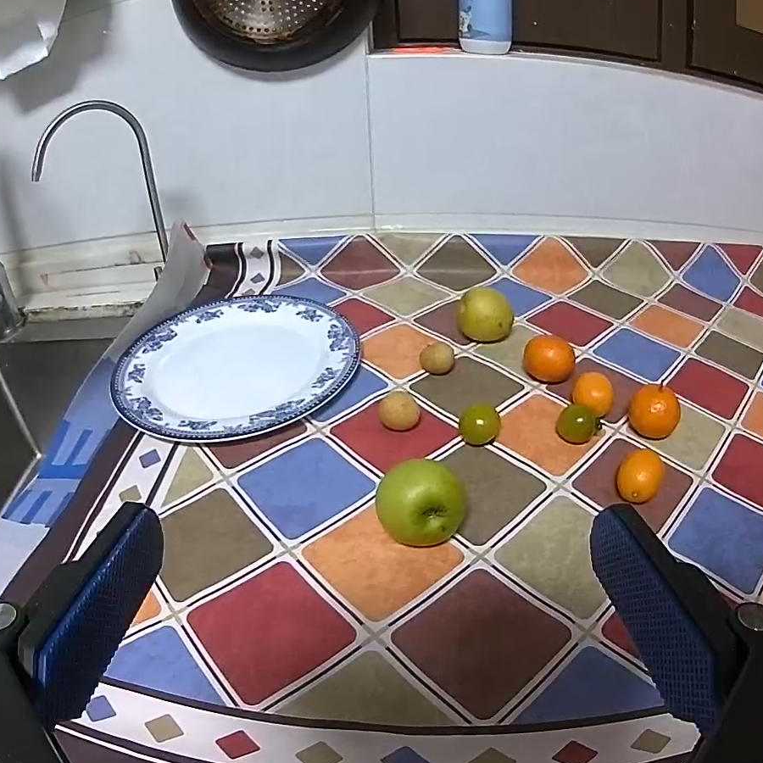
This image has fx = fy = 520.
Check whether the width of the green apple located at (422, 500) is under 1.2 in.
Nope.
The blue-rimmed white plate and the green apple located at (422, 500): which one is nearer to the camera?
The green apple.
